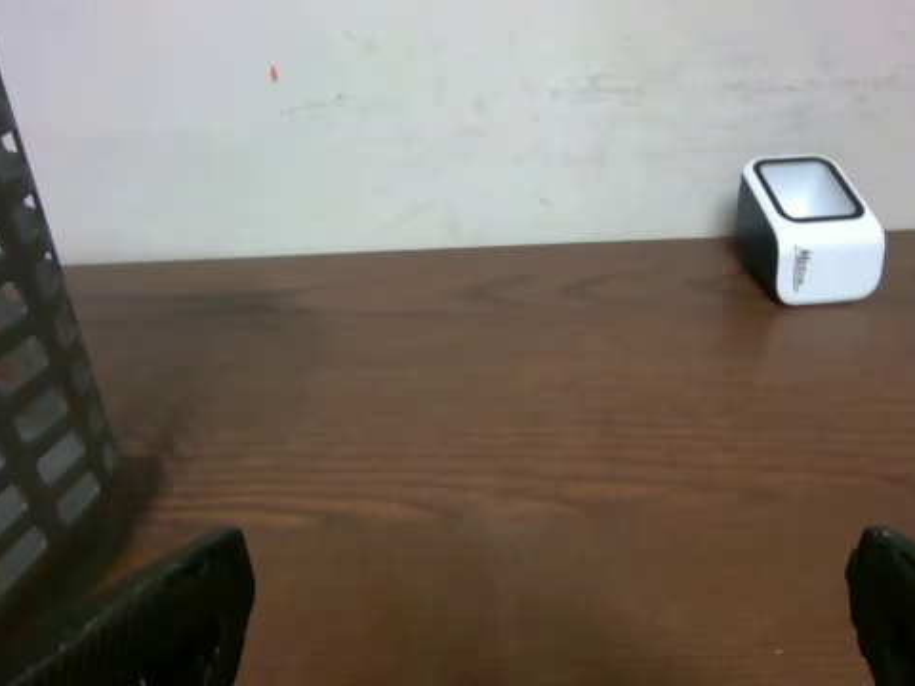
the white box-shaped scanner z-depth (meters): 0.476
the white box-shaped scanner grip opening (meters): 0.118
